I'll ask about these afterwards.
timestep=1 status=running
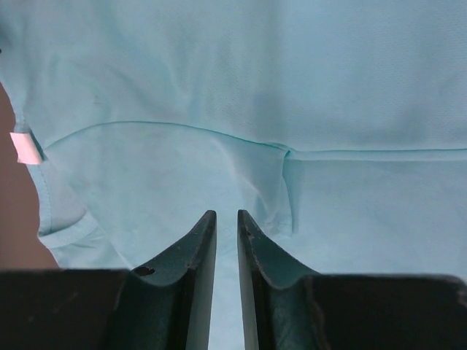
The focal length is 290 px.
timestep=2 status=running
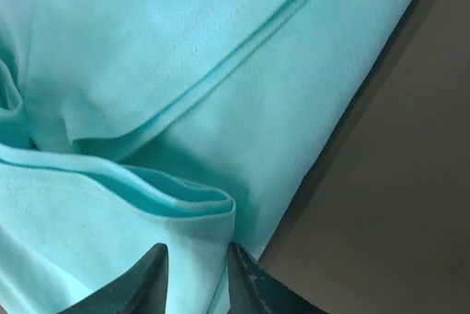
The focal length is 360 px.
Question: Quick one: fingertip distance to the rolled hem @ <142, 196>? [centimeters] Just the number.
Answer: 3.3

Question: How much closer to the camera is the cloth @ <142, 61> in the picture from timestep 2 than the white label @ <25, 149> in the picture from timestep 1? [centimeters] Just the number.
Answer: 6.4

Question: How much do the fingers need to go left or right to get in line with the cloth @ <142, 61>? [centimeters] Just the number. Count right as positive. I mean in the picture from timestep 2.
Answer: -2.4

